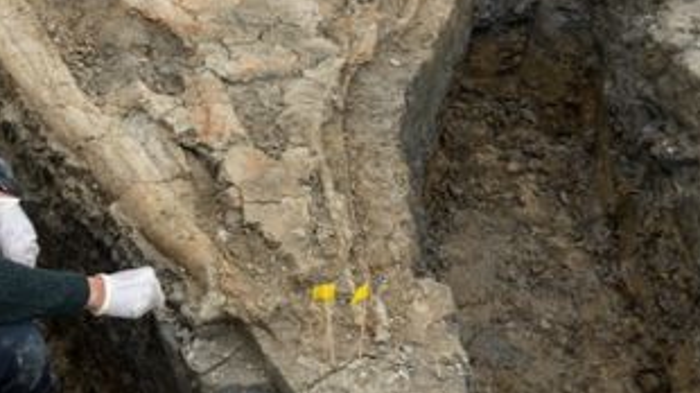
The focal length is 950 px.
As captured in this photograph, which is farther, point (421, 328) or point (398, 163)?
point (398, 163)

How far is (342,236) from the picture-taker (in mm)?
2582

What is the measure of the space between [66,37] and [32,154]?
549mm

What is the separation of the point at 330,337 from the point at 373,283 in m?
0.24

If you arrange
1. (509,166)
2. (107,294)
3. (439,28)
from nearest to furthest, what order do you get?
(107,294)
(439,28)
(509,166)

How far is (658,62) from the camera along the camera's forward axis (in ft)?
12.7

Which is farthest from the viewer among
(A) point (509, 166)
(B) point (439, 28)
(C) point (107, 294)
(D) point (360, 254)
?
(A) point (509, 166)

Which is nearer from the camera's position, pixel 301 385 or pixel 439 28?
pixel 301 385

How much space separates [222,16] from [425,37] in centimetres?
76

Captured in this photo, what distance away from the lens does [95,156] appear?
9.08 ft

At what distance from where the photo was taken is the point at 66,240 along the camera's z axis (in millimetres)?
2910

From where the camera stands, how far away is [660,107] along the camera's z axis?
3.82 meters

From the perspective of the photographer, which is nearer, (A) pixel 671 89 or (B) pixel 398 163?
(B) pixel 398 163

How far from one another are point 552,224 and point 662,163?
59cm

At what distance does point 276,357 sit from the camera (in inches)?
91.4

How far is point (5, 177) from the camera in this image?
259cm

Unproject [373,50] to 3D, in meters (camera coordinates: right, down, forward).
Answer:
(0.08, -0.51, 3.42)

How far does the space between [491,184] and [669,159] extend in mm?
849

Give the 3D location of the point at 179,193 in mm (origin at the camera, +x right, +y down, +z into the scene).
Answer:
(-488, -10, 2686)

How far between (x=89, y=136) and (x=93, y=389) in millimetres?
826

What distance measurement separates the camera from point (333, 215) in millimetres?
2629

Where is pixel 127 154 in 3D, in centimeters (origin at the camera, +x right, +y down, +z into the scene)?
(-66, -12, 275)

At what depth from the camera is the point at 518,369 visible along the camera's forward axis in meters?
3.52
